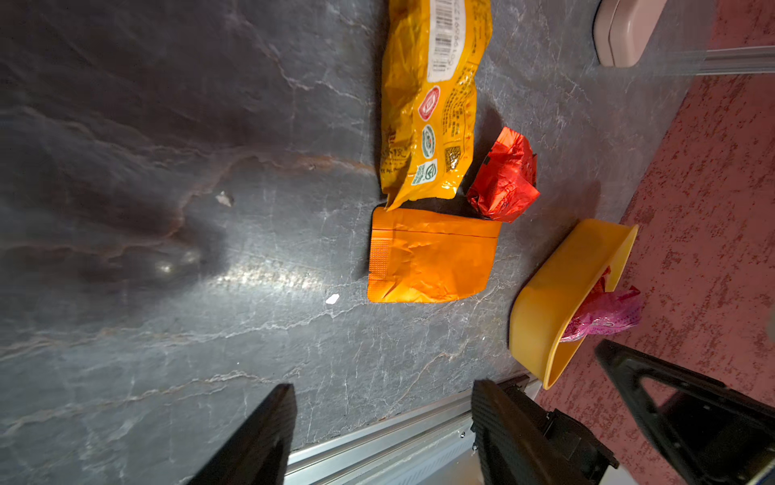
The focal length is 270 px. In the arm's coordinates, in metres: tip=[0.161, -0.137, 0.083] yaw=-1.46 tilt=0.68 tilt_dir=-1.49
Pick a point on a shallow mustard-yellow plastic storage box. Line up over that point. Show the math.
Shallow mustard-yellow plastic storage box: at (595, 248)
Spot straight below the gripper: (297, 288)
Offset right in the picture ≈ 0.379 m
Offset up in the picture ≈ -0.090 m (measured parallel to the ground, though from here the point appears above the landing spot)
Picture right, in the arm's axes = (cos(yaw), sin(yaw)) = (cos(-1.46), sin(-1.46)) = (0.111, -0.994)
Picture up, in the arm's axes = (-sin(yaw), cos(yaw)) = (0.994, 0.111)
Move = offset right × picture right + offset up × picture up = 0.379 × (0.111, -0.994) + (-0.090) × (0.994, 0.111) = (-0.047, -0.387) m
Goal = tip + move = (0.161, -0.137) + (-0.047, -0.387) = (0.114, -0.524) m
Length of the move = √((-0.047)² + (-0.387)²) = 0.390 m
Lined up already (within 0.02 m)? 0.390 ≥ 0.02, so no
